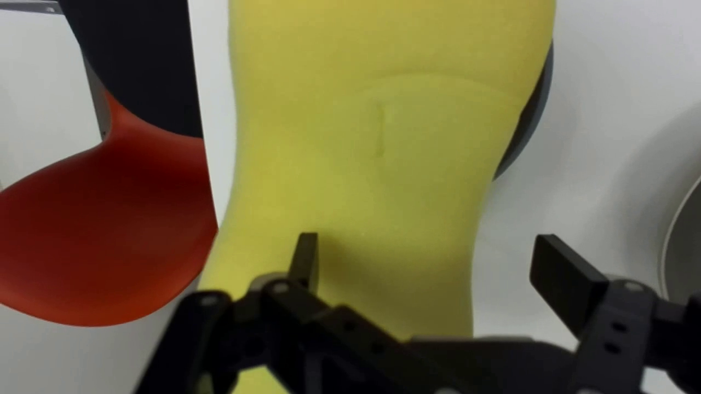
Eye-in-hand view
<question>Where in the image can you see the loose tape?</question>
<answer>Not in view</answer>
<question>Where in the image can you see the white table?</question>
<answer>(510,295)</answer>
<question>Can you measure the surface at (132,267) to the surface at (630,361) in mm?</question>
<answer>Around 520 mm</answer>
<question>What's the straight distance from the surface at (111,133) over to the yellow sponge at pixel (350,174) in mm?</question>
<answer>Around 754 mm</answer>
